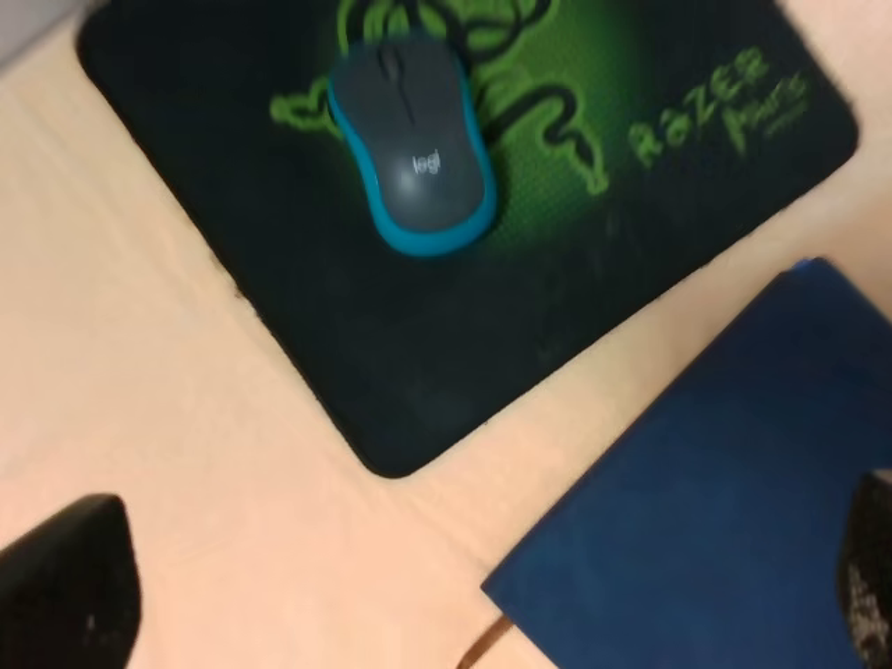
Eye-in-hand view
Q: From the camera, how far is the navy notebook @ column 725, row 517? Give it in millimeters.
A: 372 mm
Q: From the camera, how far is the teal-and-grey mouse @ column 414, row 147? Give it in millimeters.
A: 343 mm
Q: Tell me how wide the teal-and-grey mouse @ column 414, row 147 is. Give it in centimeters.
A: 5.2 cm
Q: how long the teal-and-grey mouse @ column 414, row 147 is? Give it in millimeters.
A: 91 mm
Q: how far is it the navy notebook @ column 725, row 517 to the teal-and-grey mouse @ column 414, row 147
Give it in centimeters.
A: 20.8 cm
